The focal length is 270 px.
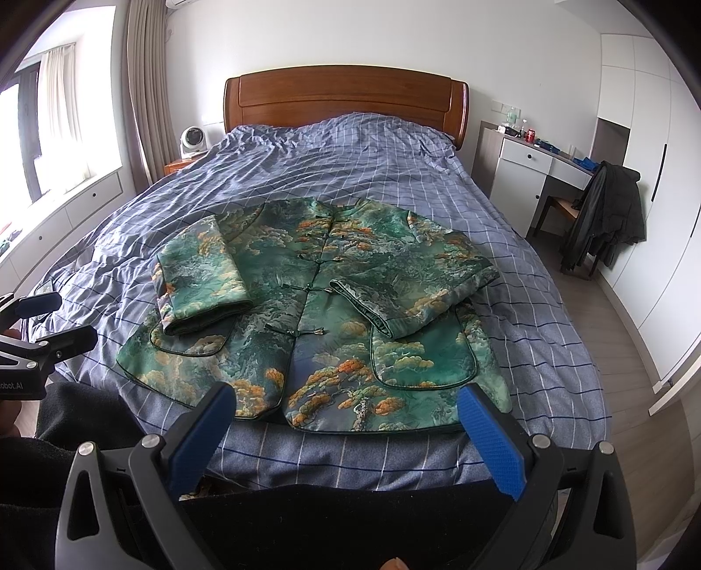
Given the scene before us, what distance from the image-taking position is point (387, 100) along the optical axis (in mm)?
1471

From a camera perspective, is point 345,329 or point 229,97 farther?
point 229,97

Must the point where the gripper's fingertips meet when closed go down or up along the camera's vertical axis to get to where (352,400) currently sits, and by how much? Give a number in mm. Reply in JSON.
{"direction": "down", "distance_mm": 73}

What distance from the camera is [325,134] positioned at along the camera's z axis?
1408mm

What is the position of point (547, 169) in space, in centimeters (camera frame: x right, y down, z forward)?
(139.2, -92.6, 128.5)

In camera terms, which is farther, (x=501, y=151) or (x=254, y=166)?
(x=501, y=151)

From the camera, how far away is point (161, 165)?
1773 millimetres

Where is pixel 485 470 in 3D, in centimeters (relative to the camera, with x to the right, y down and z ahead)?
(16.9, 20.1, 24.6)

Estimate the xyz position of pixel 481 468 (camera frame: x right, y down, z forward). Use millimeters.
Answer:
(164, 199, 248)

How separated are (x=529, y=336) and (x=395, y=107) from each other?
1816 millimetres

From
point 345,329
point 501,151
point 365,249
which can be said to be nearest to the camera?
point 345,329

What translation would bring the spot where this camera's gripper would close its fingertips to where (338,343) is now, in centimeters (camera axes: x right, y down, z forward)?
(-1.1, 1.6, 21.5)

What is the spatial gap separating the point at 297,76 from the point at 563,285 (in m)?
2.367

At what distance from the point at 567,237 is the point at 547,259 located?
0.817 feet

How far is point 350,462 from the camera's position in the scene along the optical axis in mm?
272

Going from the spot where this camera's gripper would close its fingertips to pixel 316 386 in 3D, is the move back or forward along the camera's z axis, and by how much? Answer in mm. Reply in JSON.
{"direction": "forward", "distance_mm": 172}

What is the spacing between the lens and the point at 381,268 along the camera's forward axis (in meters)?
0.462

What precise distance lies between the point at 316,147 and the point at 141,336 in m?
1.427

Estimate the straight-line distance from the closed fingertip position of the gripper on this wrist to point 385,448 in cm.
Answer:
20.3

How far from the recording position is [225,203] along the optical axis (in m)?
0.685

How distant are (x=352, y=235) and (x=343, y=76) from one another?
5.439 feet

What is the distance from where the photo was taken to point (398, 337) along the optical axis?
1.119ft

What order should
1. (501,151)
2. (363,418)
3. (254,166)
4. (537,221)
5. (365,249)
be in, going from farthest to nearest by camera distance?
(537,221), (501,151), (254,166), (365,249), (363,418)

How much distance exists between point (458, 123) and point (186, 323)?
206.2cm

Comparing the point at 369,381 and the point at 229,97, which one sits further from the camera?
the point at 229,97

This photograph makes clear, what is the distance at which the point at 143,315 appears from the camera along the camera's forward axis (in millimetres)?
390

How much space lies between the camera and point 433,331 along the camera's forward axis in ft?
1.171
